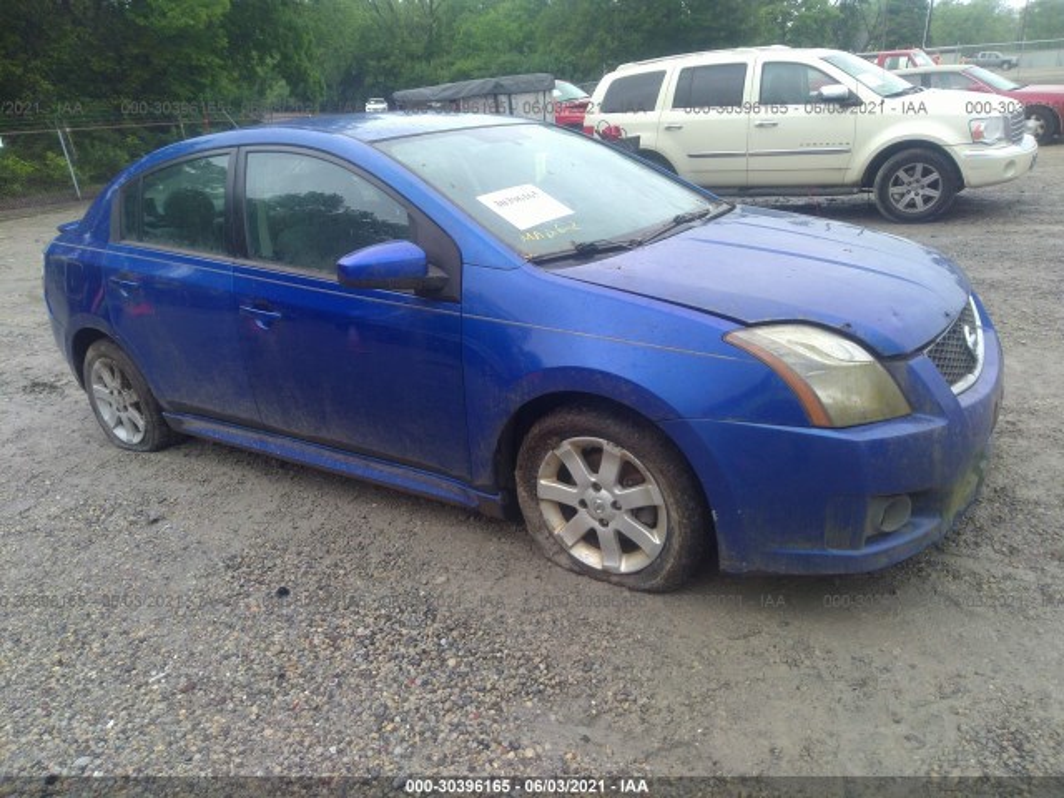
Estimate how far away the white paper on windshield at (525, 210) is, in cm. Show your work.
Edge pixels: (477, 197), (573, 213)
Actual span ≈ 38.1 cm
Apparent span = √((573 − 477)² + (213 − 197)²) = 97 px
Focal length ≈ 890 px
Depth = focal length × actual span ÷ apparent span = 890 × 38.1 ÷ 97 = 349.6 cm
